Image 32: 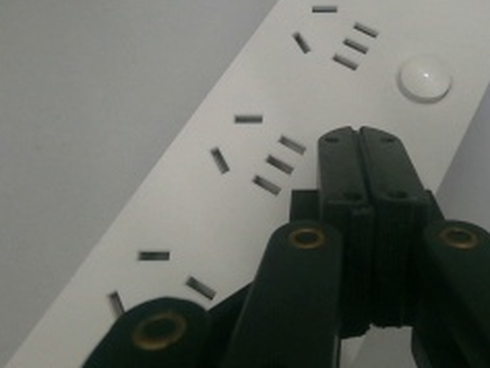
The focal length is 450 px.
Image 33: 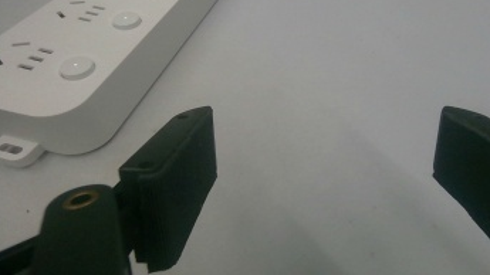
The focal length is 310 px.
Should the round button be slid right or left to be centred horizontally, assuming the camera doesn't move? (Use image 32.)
Left

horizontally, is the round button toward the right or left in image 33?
Left

